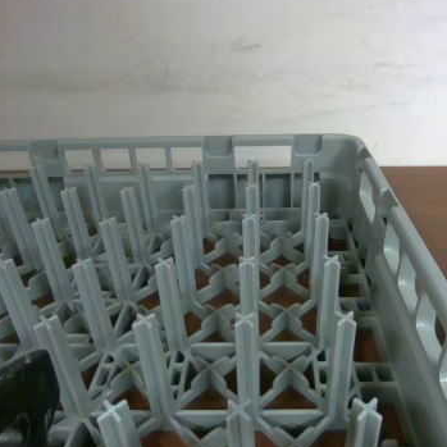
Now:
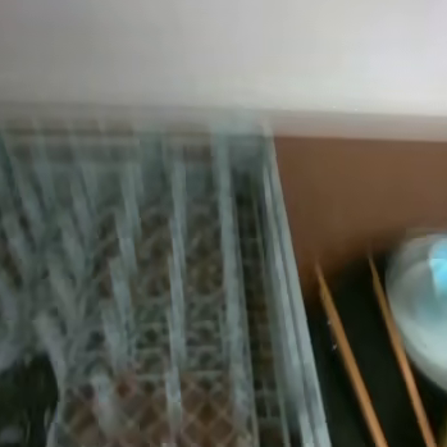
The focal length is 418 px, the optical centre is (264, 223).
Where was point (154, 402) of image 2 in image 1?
out of view
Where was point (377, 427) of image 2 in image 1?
out of view
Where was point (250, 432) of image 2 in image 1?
out of view
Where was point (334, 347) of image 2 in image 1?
out of view
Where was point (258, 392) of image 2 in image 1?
out of view
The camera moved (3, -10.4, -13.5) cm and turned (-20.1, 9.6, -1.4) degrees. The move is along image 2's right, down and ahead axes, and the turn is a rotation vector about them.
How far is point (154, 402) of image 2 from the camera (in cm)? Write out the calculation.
Match in image 1: out of view, so can't triangulate
Estimated depth ≈ 38.4 cm
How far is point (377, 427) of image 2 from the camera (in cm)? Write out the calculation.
Match in image 1: out of view, so can't triangulate
Estimated depth ≈ 39.3 cm
